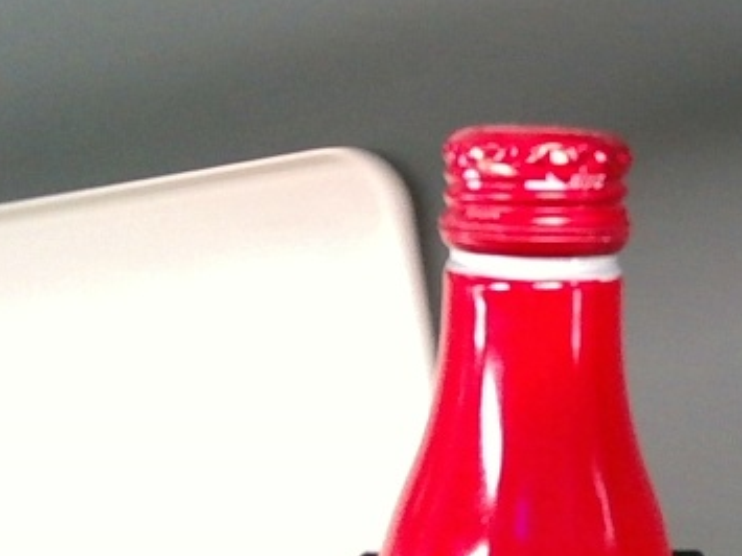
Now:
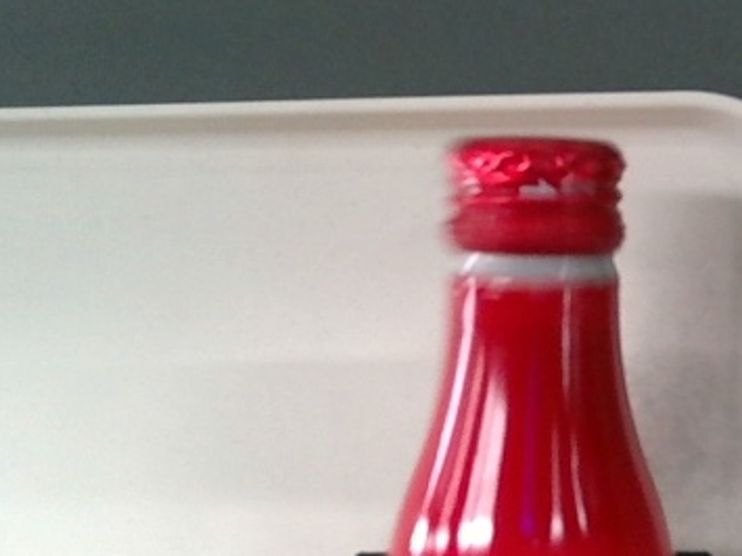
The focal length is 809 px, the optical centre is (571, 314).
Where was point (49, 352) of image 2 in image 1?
[25, 331]
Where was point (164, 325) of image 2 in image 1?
[89, 304]
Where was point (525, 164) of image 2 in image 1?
moved
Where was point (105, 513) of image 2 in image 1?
[76, 408]
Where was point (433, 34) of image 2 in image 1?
[204, 136]
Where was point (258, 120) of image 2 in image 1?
[121, 191]
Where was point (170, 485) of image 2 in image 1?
[109, 385]
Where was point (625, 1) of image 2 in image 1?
[294, 108]
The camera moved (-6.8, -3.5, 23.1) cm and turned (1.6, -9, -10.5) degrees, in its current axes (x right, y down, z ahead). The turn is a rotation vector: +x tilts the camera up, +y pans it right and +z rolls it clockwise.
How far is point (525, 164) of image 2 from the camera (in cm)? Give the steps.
In image 1: it moved, so can't triangulate
Estimated depth: about 12.2 cm
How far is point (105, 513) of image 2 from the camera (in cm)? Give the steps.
In image 1: (76, 408)
Lens distortion: small
With the camera's turn undone = (76, 408) rotated by (-1.6, 9, 10.5) degrees = (225, 349)
Parallax in y = 349 - 513 = -164 px
Pixels from centre = 349 - 314 = 35 px
Depth = (focal length * move down - pixels from centre * move ahead) / parallax = (809 * (-3.5) - 35 * 23.1) / (-164) = (-2831.5 - 808.5) / (-164) = -3640 / (-164) = 22.2 cm
